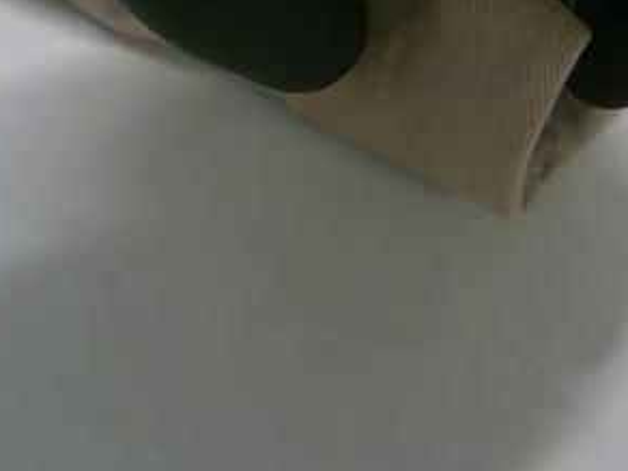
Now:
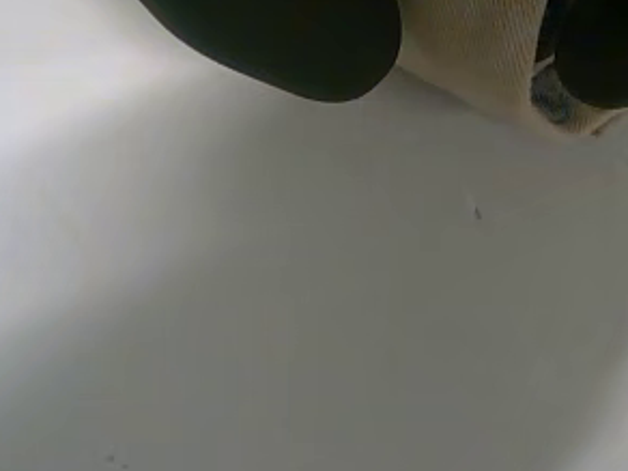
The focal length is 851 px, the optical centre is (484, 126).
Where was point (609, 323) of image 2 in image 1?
[225, 381]
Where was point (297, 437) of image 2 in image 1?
out of view
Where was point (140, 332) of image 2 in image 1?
out of view
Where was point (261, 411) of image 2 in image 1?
out of view
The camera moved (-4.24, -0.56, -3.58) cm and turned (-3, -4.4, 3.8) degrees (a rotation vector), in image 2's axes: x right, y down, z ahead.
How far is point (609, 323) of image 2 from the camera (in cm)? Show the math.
Match in image 1: (225, 381)
Lens distortion: small
Corrected for the turn = (225, 381) rotated by (3, 4.4, -3.8) degrees = (313, 343)
Shift in x = 313 - 609 = -296 px
Pixels from centre = 313 - 484 = -171 px
Depth = (focal length · move right - pixels from centre · move ahead) / shift = (851 · (-4.24) - (-171) · (-3.58)) / (-296) = (-3608.24 - 612.18) / (-296) = -4220.42 / (-296) = 14.3 cm
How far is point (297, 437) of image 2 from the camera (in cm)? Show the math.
Match in image 1: out of view, so can't triangulate
Depth by eye ≈ 11.2 cm
